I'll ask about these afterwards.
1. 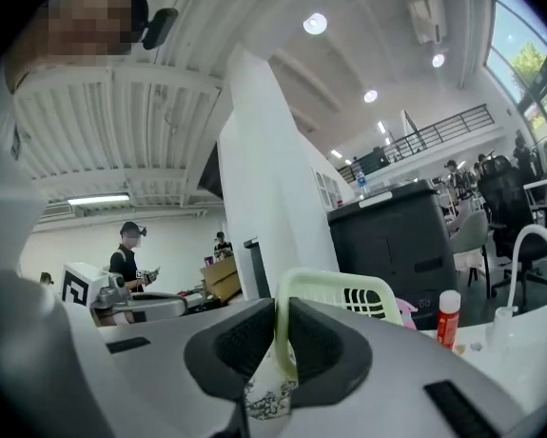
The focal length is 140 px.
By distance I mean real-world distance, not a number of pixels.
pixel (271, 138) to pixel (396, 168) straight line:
5.19 meters.
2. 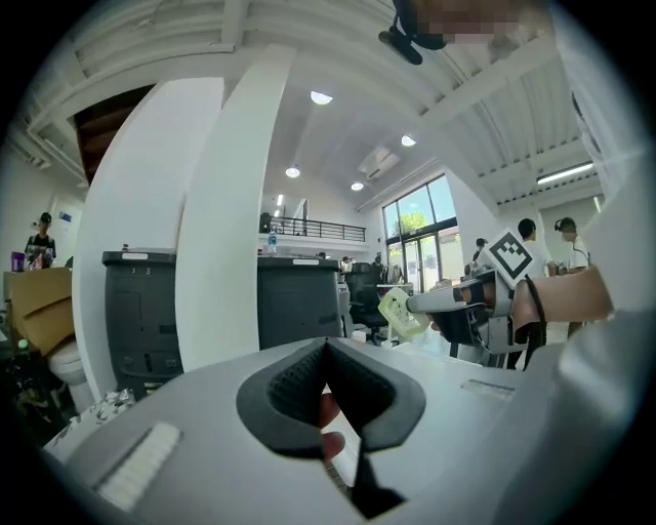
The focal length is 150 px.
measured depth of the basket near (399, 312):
0.23 meters.
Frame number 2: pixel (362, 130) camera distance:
3.80 meters.
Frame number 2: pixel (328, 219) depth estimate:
6.46 meters.
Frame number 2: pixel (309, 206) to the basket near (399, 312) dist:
6.37 meters.
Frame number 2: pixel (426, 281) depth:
5.01 meters.
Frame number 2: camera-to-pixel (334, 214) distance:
6.61 meters.
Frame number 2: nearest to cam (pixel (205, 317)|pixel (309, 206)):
Pixel (205, 317).
